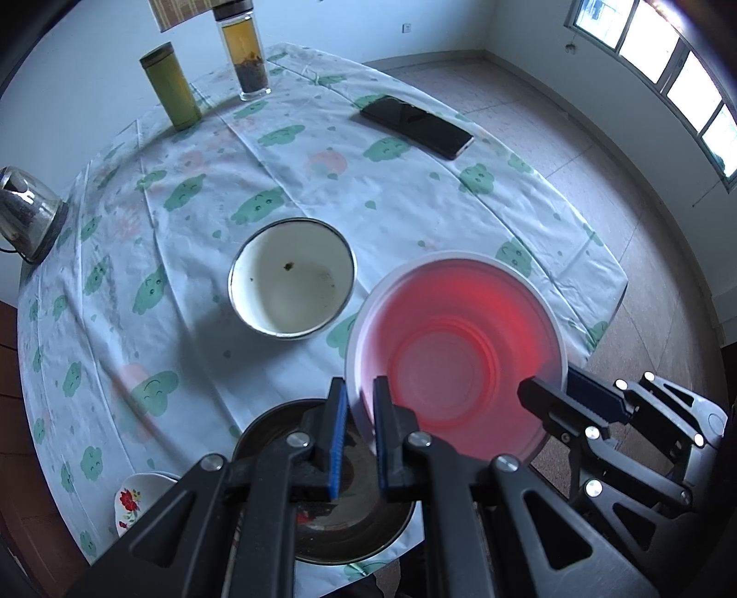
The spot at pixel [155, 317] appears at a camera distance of 0.255 m.
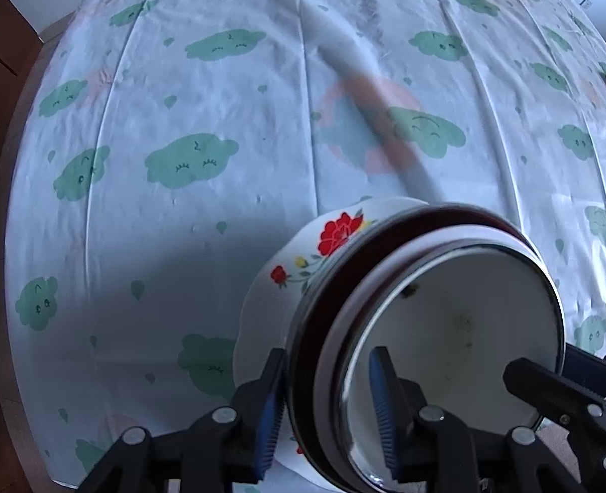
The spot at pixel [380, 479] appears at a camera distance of 0.087 m.
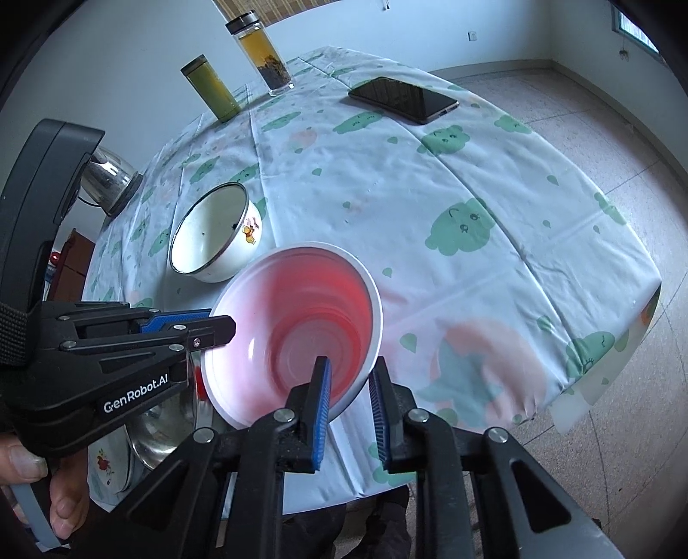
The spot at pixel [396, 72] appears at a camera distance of 0.328 m.
